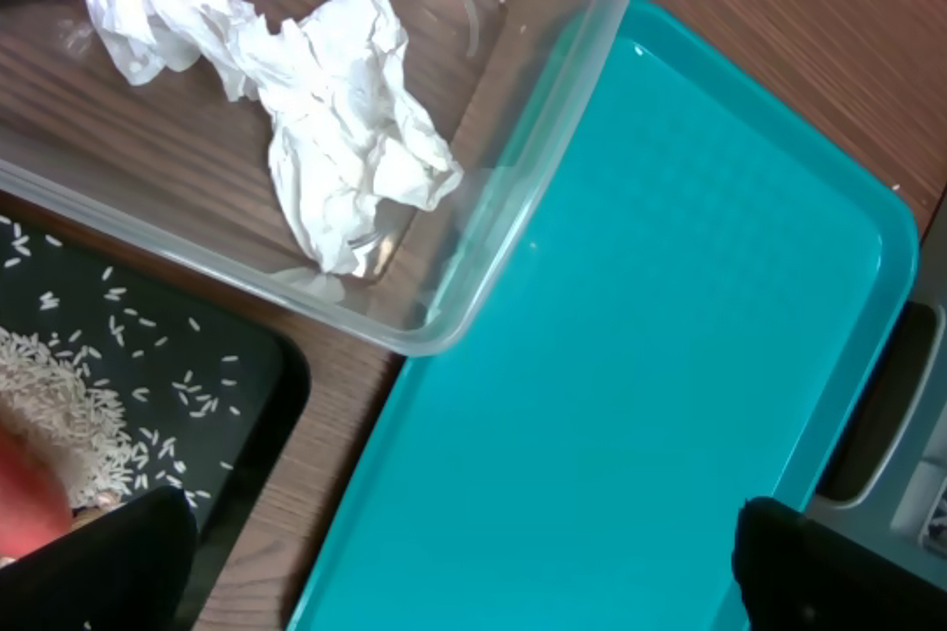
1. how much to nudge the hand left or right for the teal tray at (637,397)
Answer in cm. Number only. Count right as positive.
10.4
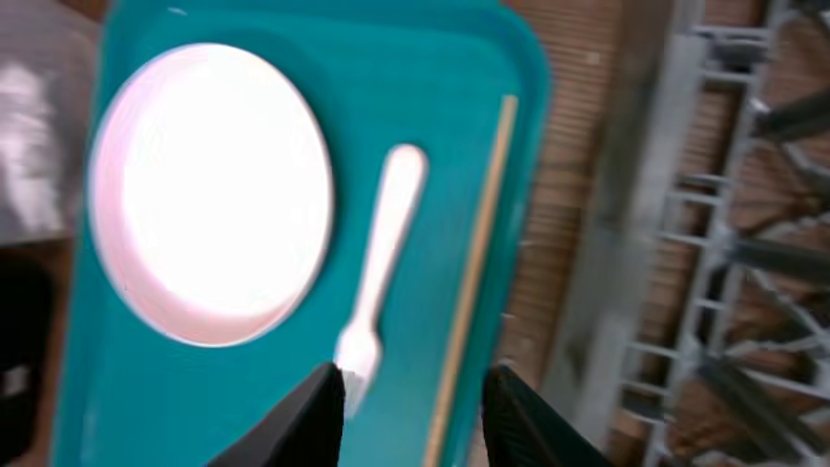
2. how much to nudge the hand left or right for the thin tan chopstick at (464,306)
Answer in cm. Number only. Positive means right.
2.9
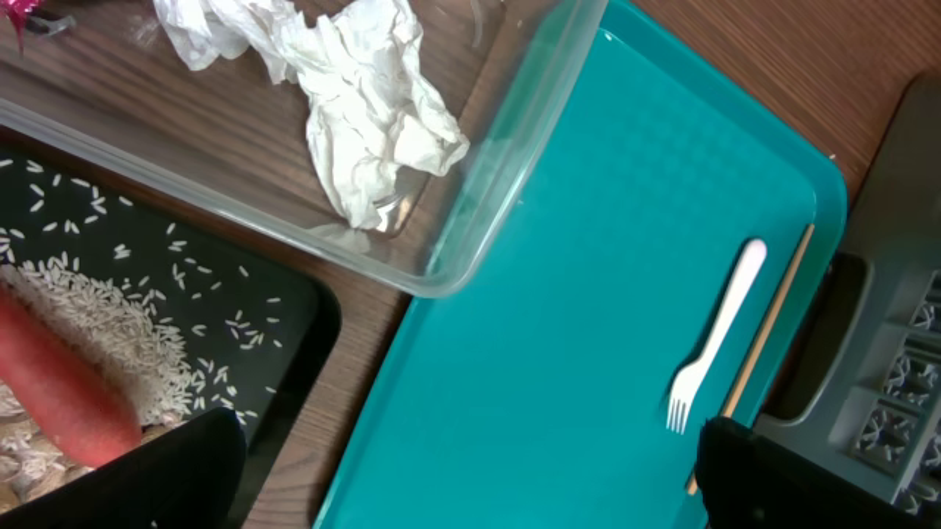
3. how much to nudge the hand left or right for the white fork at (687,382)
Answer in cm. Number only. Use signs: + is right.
16.4
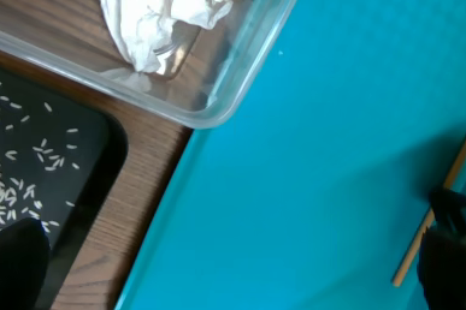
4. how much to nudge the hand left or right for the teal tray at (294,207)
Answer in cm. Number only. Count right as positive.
5.1
